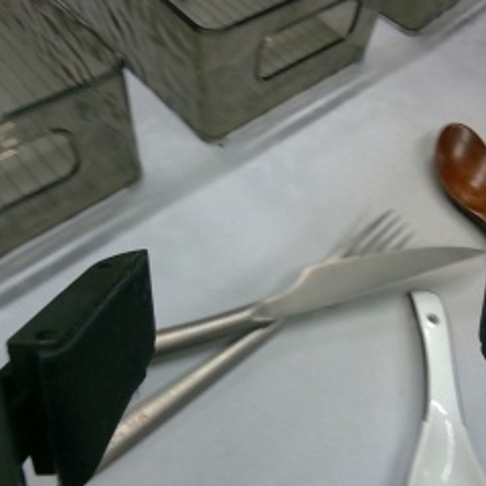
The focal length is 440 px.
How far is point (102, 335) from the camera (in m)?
0.074
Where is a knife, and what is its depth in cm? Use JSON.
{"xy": [339, 280], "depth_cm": 21.8}
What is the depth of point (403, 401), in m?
0.207
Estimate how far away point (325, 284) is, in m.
0.217
